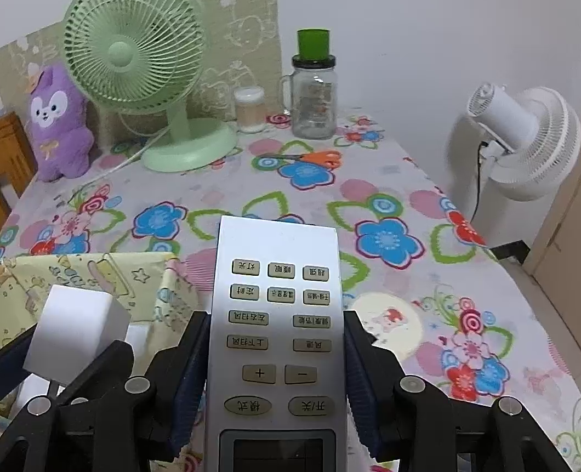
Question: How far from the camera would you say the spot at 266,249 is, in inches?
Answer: 4.5 in.

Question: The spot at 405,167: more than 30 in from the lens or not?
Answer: No.

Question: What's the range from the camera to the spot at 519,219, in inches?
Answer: 43.7 in.

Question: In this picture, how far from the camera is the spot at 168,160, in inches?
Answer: 20.1 in.

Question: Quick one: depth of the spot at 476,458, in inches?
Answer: 2.5 in.

